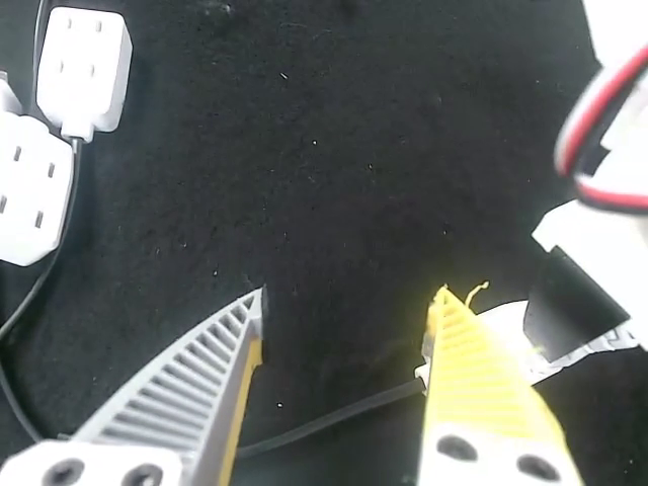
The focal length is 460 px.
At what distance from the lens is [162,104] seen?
0.216 meters

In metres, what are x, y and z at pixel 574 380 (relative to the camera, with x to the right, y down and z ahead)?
(0.112, 0.061, 0.196)

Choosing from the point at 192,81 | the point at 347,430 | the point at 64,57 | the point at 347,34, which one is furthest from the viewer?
the point at 347,34

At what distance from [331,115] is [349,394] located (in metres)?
0.134

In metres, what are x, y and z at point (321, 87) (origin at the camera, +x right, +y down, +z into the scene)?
(0.005, -0.077, 0.240)

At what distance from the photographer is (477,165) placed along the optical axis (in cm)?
23.7

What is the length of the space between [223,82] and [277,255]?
0.095 metres

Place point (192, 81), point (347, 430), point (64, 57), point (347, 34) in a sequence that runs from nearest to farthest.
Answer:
1. point (347, 430)
2. point (64, 57)
3. point (192, 81)
4. point (347, 34)

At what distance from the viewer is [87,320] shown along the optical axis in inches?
6.74

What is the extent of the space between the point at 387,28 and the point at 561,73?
10.9cm

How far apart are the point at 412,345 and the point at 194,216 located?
0.106m

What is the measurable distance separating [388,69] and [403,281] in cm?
12.3

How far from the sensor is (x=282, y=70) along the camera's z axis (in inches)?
9.43

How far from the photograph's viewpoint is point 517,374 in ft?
0.304

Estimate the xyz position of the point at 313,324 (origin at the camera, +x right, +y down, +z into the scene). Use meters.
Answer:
(0.001, 0.036, 0.187)

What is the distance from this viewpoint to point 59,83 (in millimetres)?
190

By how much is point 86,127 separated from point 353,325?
0.138 meters

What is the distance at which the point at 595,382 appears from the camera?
0.648 feet

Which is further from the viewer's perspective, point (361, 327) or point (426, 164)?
point (426, 164)

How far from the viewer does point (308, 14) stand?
260 mm

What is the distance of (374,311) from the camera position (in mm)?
194

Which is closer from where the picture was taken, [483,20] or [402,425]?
[402,425]

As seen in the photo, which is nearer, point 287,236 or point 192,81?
point 287,236
